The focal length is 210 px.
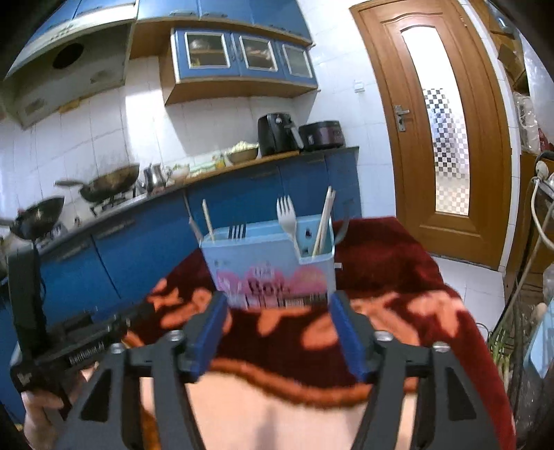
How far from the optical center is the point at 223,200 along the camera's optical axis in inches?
32.43

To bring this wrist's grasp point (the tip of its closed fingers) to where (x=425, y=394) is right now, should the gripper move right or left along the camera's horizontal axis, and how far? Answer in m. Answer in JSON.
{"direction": "right", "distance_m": 0.051}

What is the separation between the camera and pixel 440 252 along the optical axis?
117.2cm

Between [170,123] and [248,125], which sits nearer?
[170,123]

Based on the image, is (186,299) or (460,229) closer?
(186,299)

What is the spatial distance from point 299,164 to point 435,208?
3.148 feet

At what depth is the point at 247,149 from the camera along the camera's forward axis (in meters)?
1.048

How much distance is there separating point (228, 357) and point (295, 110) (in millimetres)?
1893

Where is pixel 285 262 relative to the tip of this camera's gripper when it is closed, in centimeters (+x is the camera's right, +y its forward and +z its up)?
(0.9, 14.4, 0.7)

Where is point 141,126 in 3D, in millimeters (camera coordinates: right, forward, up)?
(-790, 910, 659)

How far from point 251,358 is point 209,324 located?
0.543ft

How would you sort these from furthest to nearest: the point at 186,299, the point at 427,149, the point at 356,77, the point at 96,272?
the point at 356,77
the point at 427,149
the point at 96,272
the point at 186,299

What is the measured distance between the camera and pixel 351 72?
1097 millimetres

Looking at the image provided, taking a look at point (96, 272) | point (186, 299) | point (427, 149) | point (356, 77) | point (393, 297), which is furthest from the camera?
point (356, 77)

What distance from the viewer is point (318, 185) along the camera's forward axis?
1185mm

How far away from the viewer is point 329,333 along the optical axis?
0.233 metres

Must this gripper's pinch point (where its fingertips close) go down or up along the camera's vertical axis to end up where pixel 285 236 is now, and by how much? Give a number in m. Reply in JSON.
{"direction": "up", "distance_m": 0.040}

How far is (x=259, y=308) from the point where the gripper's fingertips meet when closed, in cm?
19.3

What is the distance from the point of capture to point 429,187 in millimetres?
1102

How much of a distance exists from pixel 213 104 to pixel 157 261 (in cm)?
109.4

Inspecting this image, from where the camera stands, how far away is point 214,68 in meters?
0.823

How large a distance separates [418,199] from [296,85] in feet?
3.836

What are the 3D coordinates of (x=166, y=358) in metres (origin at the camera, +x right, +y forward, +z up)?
(-0.041, 0.061, -0.043)

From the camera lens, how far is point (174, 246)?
28.44 inches

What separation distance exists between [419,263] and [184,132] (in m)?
1.331

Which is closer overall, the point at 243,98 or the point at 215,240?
the point at 215,240

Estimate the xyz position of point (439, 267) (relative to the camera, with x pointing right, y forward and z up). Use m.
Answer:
(1.069, 1.094, -0.178)
